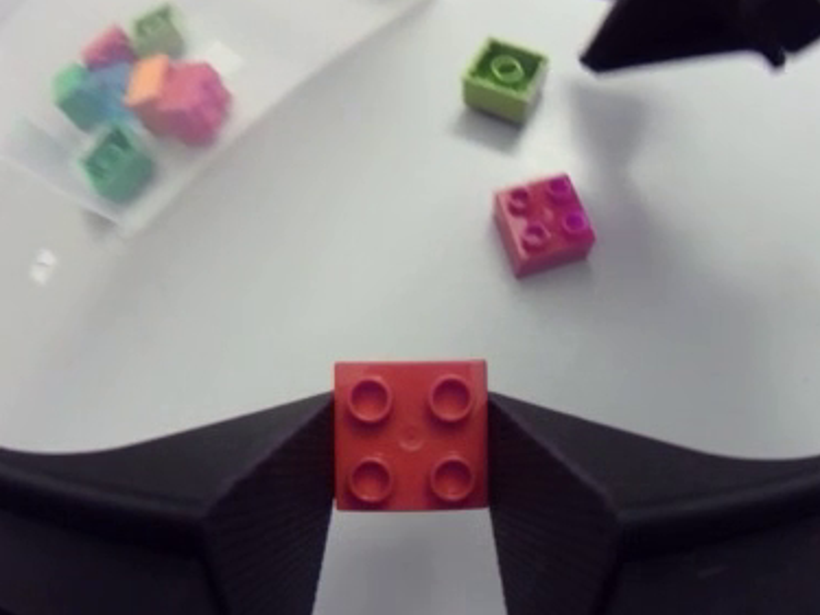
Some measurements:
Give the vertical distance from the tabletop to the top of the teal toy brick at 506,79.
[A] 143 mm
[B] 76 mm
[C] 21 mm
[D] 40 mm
C
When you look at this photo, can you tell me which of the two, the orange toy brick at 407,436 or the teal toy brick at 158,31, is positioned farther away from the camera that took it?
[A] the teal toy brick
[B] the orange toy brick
A
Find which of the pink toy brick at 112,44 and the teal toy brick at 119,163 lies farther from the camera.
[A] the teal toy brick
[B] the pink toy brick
A
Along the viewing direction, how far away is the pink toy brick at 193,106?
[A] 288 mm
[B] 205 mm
B
